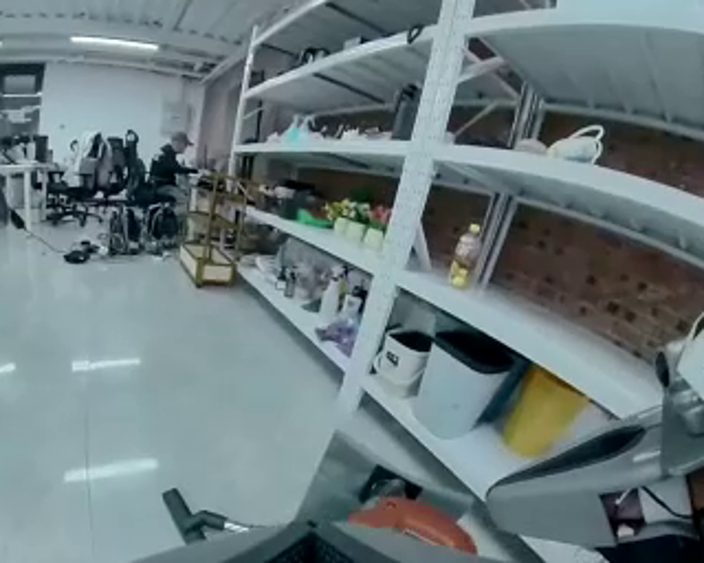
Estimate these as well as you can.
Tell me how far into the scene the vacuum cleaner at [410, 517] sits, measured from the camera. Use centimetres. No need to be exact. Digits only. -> 36
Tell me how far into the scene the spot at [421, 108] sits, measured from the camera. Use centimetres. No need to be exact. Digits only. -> 109
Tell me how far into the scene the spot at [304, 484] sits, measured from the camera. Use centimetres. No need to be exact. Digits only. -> 85
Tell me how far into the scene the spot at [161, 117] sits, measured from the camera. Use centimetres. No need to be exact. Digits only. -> 526
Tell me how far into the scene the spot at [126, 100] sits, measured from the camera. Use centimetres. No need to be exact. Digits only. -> 483
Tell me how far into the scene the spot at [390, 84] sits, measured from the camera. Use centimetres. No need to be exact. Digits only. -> 177
